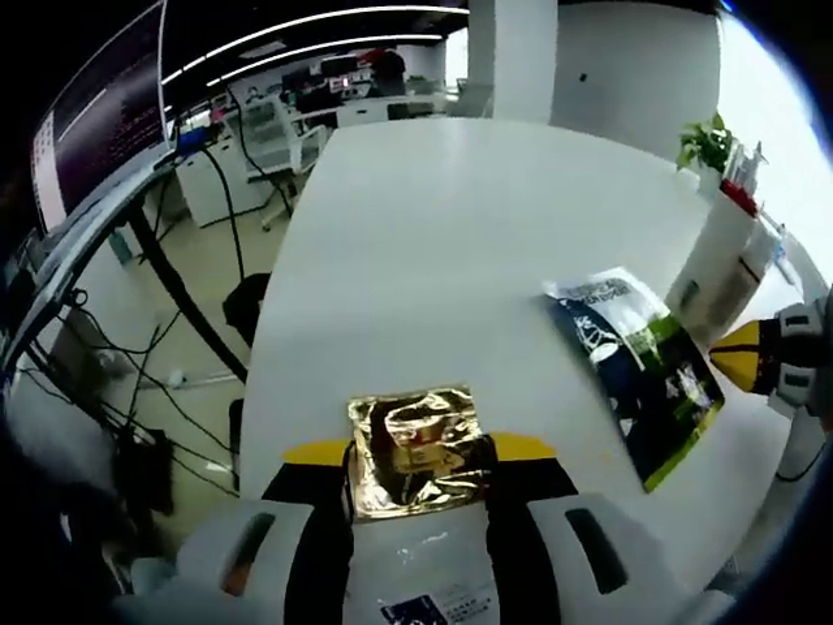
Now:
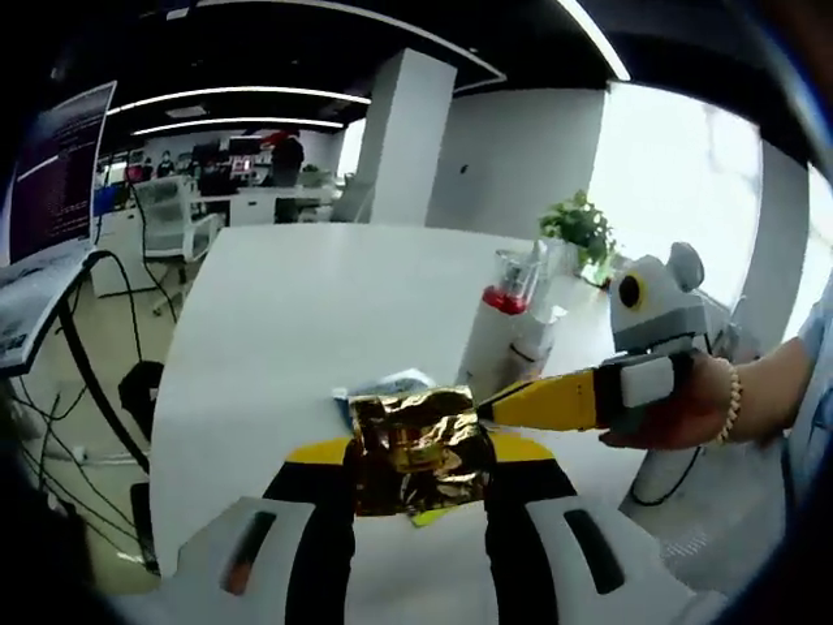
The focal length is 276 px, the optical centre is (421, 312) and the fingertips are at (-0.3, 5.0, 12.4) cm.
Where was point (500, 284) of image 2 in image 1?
[737, 177]
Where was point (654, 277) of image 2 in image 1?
out of view
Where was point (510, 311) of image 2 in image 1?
[750, 212]
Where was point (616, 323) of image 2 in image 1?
out of view
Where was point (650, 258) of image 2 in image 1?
out of view
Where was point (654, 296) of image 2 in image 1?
out of view
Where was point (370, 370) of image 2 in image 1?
[552, 270]
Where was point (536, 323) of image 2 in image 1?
[766, 235]
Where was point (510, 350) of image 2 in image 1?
[739, 263]
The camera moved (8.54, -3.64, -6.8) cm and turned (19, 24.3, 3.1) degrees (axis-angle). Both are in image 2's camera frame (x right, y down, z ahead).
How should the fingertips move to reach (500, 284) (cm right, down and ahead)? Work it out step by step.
Match in image 1: (737, 177)
Lens distortion: too large to triangulate
Depth by eye ≈ 24.0 cm
Right of the camera ≈ 7.1 cm
Down from the camera ≈ -2.5 cm
Offset = (right, down, depth) - fingertips = (7.1, -2.5, 24.0) - (-0.3, 5.0, 12.4) = (7.4, -7.5, 11.6) cm
If I closed now, would that point be between the fingertips? no
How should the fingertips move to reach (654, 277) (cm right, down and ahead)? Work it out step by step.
Match in image 1: out of view, so can't triangulate
Depth by eye ≈ 13.6 cm
Right of the camera ≈ 15.7 cm
Down from the camera ≈ -2.3 cm
Offset = (right, down, depth) - fingertips = (15.7, -2.3, 13.6) - (-0.3, 5.0, 12.4) = (16.0, -7.3, 1.2) cm
If I closed now, would that point be between the fingertips? no
